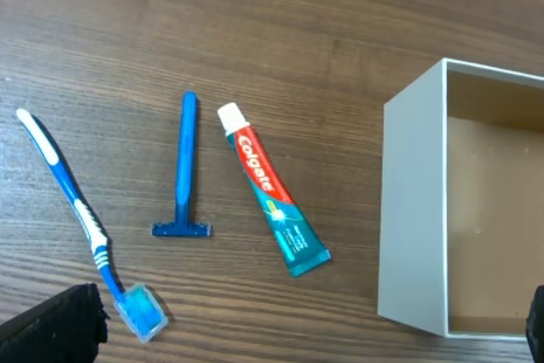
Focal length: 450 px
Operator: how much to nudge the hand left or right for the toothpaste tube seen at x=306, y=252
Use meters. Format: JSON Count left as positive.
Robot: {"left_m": 0.008}
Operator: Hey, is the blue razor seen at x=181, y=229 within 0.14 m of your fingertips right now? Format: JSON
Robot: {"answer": false}
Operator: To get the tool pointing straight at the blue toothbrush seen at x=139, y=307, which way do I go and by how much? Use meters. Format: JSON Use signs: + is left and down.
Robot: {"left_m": 0.123, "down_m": 0.161}
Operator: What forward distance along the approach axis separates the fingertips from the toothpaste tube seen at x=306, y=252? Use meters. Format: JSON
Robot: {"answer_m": 0.206}
